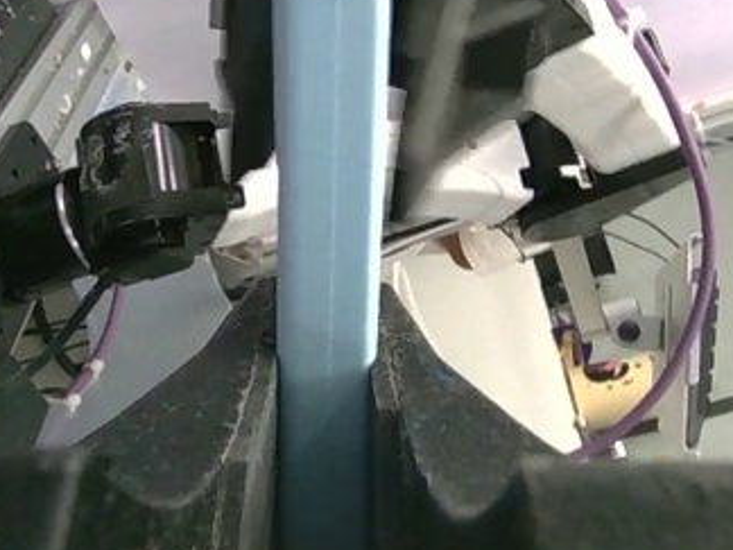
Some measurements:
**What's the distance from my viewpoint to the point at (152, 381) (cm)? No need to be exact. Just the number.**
66

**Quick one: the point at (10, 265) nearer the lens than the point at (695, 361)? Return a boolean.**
true

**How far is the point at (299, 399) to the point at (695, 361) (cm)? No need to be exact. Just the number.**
67

